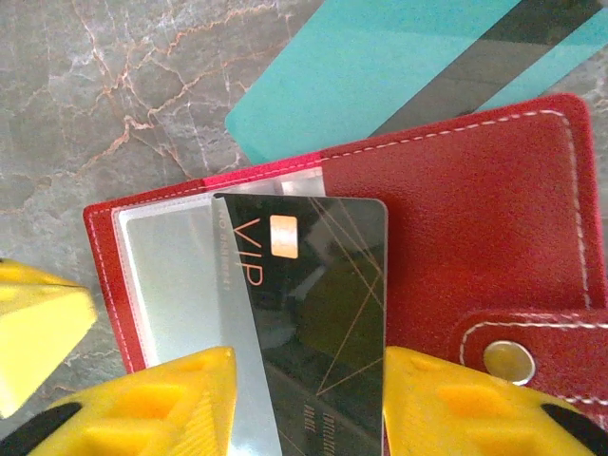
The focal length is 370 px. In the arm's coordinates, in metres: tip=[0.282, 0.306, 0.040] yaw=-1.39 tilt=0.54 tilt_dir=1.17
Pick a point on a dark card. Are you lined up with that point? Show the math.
Dark card: at (323, 313)
Where the gripper would land: (319, 353)
Gap right in the picture ≈ 0.001 m
Gap up in the picture ≈ 0.012 m
Picture right, in the arm's axes = (cos(yaw), sin(yaw)) = (cos(-1.39), sin(-1.39)) = (0.180, -0.984)
Picture up, in the arm's axes = (-sin(yaw), cos(yaw)) = (0.984, 0.180)
Move = gap right × picture right + gap up × picture up = 0.001 × (0.180, -0.984) + 0.012 × (0.984, 0.180) = (0.012, 0.001) m
Goal = tip + move = (0.282, 0.306) + (0.012, 0.001) = (0.294, 0.307) m
Distance to move = √(0.012² + 0.001²) = 0.012 m
Lined up (within 0.02 m)? 0.012 < 0.02, so yes
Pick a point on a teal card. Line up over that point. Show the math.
Teal card: at (380, 66)
Where the gripper would land: (319, 353)
Gap right in the picture ≈ 0.011 m
Gap up in the picture ≈ 0.074 m
Picture right, in the arm's axes = (cos(yaw), sin(yaw)) = (cos(-1.39), sin(-1.39)) = (0.180, -0.984)
Picture up, in the arm's axes = (-sin(yaw), cos(yaw)) = (0.984, 0.180)
Move = gap right × picture right + gap up × picture up = 0.011 × (0.180, -0.984) + 0.074 × (0.984, 0.180) = (0.075, 0.002) m
Goal = tip + move = (0.282, 0.306) + (0.075, 0.002) = (0.357, 0.308) m
Distance to move = √(0.075² + 0.002²) = 0.075 m
Lined up to begin with (within 0.02 m)? 0.075 ≥ 0.02, so no
